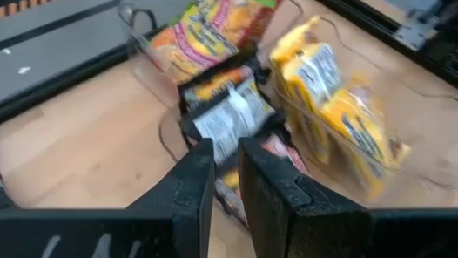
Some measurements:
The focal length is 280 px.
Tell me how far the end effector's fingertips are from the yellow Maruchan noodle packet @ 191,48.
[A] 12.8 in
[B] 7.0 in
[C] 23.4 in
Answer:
A
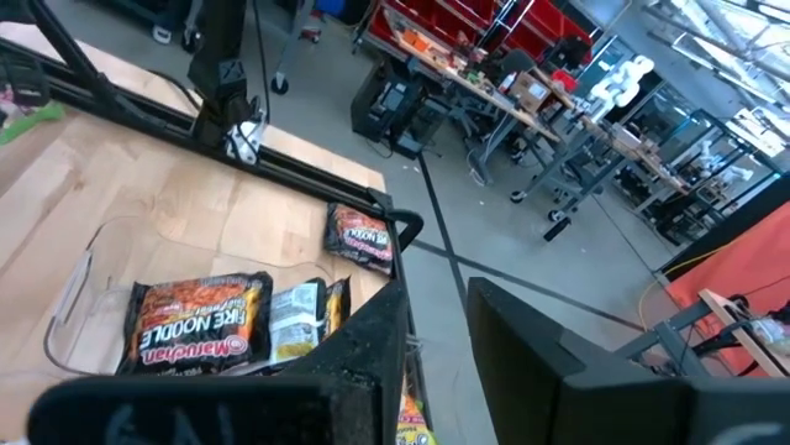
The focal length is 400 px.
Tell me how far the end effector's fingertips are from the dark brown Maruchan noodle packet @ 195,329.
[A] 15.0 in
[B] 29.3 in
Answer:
A
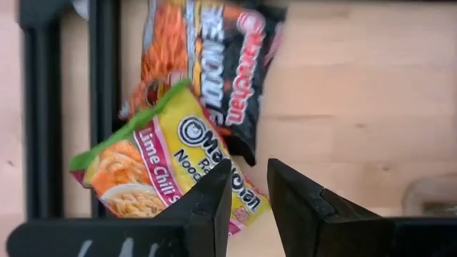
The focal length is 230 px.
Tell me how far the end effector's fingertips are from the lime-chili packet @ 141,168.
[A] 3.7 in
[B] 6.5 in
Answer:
A
